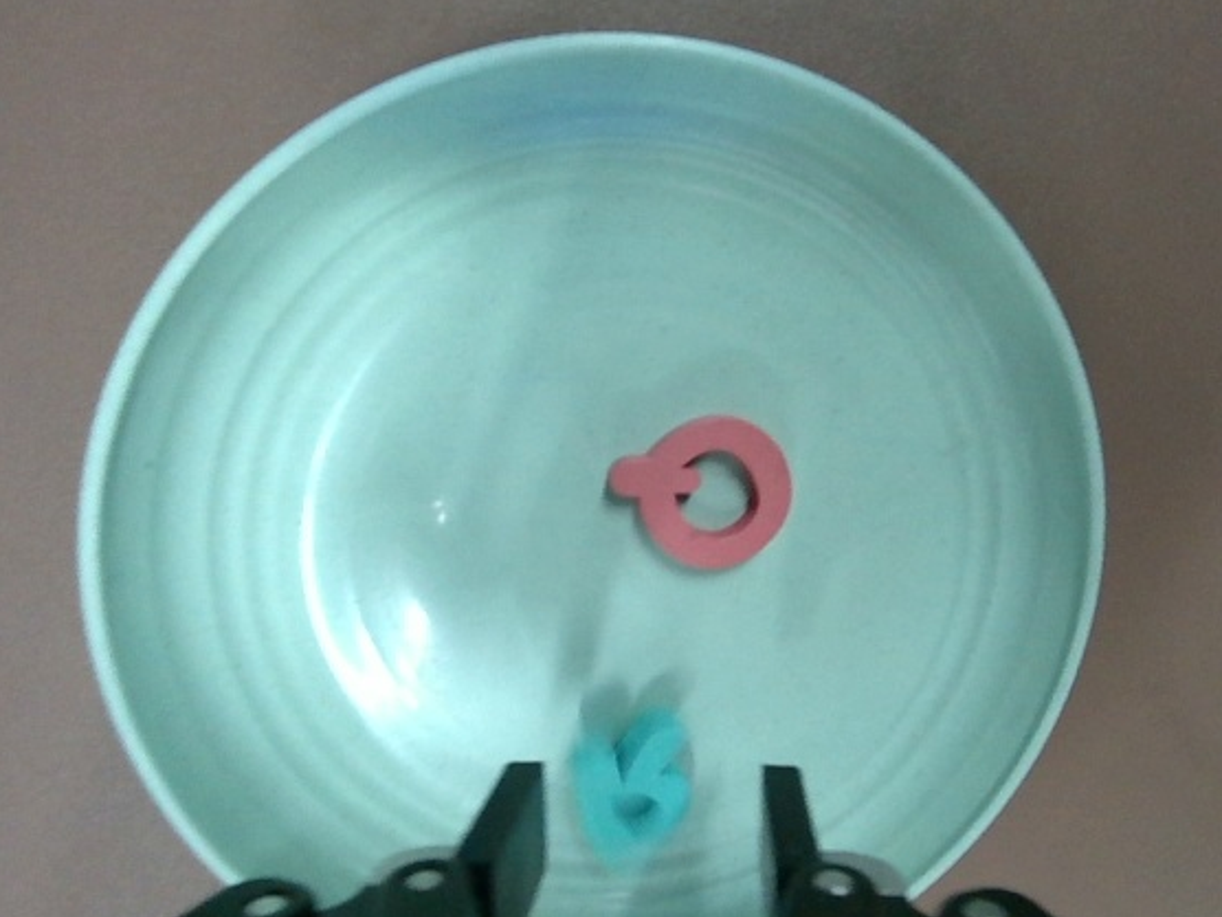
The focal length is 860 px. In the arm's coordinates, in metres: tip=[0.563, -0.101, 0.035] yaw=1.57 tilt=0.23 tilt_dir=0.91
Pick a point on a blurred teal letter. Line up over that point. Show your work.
Blurred teal letter: at (627, 781)
Going straight down, the gripper lands at: (635, 758)
Offset right in the picture ≈ -0.002 m
Offset up in the picture ≈ -0.005 m
Picture right, in the arm's axes = (cos(yaw), sin(yaw)) = (cos(1.57), sin(1.57)) = (0.001, 1.000)
Picture up, in the arm's axes = (-sin(yaw), cos(yaw)) = (-1.000, 0.001)
Move = offset right × picture right + offset up × picture up = -0.002 × (0.001, 1.000) + (-0.005) × (-1.000, 0.001) = (0.005, -0.002) m
New position = tip + move = (0.563, -0.101) + (0.005, -0.002) = (0.568, -0.103) m
Distance to move = √(0.005² + (-0.002)²) = 0.005 m
Lined up already (within 0.02 m)? 0.005 < 0.02, so yes
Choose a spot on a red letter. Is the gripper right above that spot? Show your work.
Red letter: at (713, 489)
Going straight down, the gripper lands at: (635, 758)
Offset right in the picture ≈ 0.021 m
Offset up in the picture ≈ 0.060 m
Picture right, in the arm's axes = (cos(yaw), sin(yaw)) = (cos(1.57), sin(1.57)) = (0.001, 1.000)
Picture up, in the arm's axes = (-sin(yaw), cos(yaw)) = (-1.000, 0.001)
Move = offset right × picture right + offset up × picture up = 0.021 × (0.001, 1.000) + 0.060 × (-1.000, 0.001) = (-0.060, 0.021) m
New position = tip + move = (0.563, -0.101) + (-0.060, 0.021) = (0.503, -0.080) m
Distance to move = √((-0.060)² + 0.021²) = 0.064 m
Lined up (within 0.02 m)? 0.064 ≥ 0.02, so no
